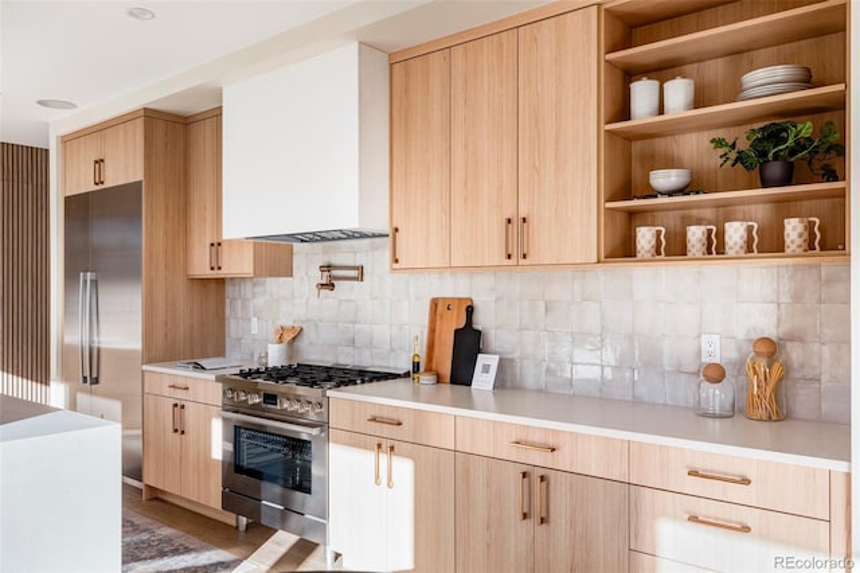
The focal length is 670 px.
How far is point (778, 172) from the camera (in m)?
2.277
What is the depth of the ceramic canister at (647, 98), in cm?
260.4
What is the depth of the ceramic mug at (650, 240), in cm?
261.7
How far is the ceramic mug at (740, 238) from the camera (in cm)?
238.9
